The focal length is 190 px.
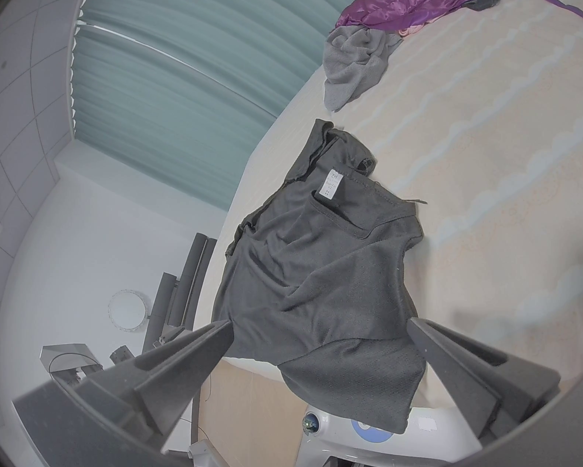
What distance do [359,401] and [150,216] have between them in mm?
2801

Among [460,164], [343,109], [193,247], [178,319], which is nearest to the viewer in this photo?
[460,164]

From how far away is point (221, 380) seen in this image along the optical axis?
4.731 ft

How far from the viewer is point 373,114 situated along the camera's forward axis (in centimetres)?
25.5

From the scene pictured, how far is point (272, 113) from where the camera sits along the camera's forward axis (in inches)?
61.65

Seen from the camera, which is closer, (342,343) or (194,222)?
(342,343)

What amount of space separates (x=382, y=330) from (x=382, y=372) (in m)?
0.031

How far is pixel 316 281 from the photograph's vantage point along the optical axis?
20.4 cm

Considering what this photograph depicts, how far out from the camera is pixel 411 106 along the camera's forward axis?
188mm

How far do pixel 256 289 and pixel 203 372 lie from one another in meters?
0.298

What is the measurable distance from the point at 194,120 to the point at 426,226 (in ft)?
7.126

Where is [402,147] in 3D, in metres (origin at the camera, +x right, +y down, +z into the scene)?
(0.125, -0.099, 0.185)

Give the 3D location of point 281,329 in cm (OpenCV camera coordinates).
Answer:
(-1.5, 12.4, 23.8)

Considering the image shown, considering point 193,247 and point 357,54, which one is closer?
point 357,54

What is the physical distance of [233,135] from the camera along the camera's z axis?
5.867ft

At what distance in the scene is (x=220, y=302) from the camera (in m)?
0.545

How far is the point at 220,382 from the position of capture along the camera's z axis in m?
1.439

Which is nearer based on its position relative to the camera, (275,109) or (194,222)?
(275,109)

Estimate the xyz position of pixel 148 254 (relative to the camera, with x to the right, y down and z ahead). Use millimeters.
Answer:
(-1777, 259, 2094)

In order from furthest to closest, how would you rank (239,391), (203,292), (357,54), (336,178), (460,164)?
1. (239,391)
2. (203,292)
3. (357,54)
4. (336,178)
5. (460,164)

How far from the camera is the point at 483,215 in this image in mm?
94

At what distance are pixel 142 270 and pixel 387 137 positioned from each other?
2.711 meters

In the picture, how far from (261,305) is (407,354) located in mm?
252
